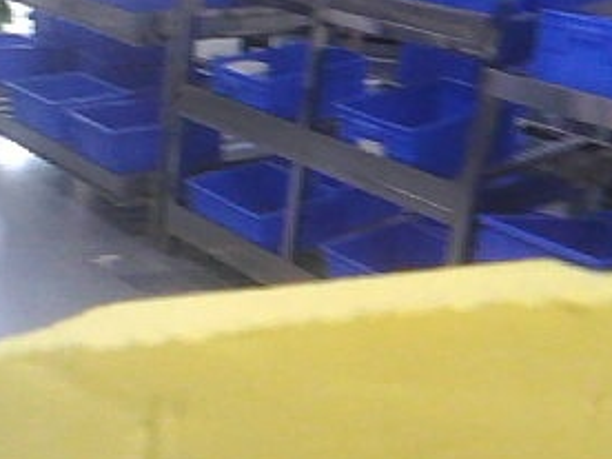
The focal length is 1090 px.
Of the point at 378,123 and the point at 555,85, nearest the camera position is the point at 555,85.
Of the point at 553,49 and the point at 131,380, the camera is closer to the point at 131,380.
The camera sees the point at 488,247 at a depth of 2.53 meters.
The distance between the lens and the point at 1,411 is 0.08 meters.
